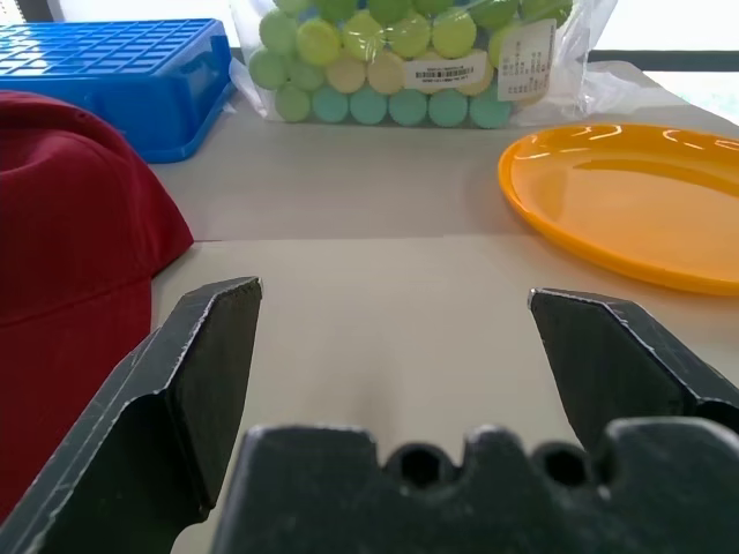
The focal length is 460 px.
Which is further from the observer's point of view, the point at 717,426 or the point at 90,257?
the point at 90,257

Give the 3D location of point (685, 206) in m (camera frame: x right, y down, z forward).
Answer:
(0.207, -0.045, 0.290)

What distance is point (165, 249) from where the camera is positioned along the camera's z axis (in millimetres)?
247

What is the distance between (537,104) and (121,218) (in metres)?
0.345

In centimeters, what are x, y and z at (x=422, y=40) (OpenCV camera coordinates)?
(4.5, -18.3, 35.1)

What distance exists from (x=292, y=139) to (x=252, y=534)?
1.277ft

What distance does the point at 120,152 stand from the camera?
0.785 feet

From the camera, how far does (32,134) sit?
225mm

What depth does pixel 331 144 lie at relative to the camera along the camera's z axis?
1.272 feet

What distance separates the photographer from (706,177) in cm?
31.8

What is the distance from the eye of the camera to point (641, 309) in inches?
2.95

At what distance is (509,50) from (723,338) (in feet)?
0.862

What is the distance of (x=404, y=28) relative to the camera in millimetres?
346

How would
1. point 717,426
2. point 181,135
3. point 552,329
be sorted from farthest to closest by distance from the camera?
1. point 181,135
2. point 552,329
3. point 717,426

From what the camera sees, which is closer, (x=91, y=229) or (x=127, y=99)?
(x=91, y=229)

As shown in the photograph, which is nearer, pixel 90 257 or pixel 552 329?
pixel 552 329

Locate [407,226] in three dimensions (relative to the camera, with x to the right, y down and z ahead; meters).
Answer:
(0.027, -0.031, 0.282)

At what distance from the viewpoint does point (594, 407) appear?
7.9 cm

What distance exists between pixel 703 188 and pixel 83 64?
1.534ft

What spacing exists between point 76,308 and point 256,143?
239mm

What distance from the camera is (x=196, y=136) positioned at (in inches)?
15.10

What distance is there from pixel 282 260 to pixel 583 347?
19.2cm

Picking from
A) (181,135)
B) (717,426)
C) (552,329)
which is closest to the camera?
(717,426)
